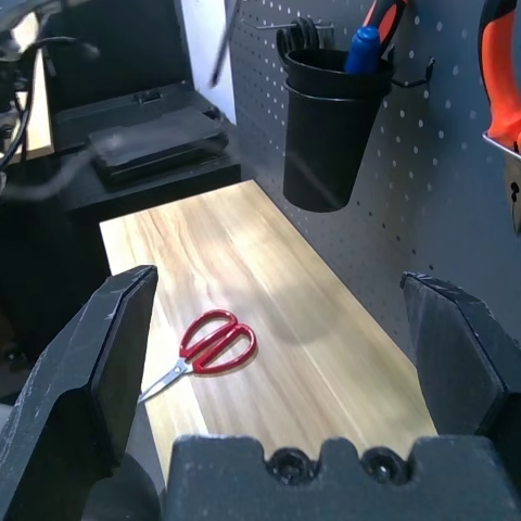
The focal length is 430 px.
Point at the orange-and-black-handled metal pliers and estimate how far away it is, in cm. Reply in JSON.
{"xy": [388, 21], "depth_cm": 31.6}
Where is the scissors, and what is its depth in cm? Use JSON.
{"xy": [214, 344], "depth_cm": 51.9}
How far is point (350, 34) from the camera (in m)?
0.401
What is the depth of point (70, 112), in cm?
145.5
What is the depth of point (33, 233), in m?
0.871
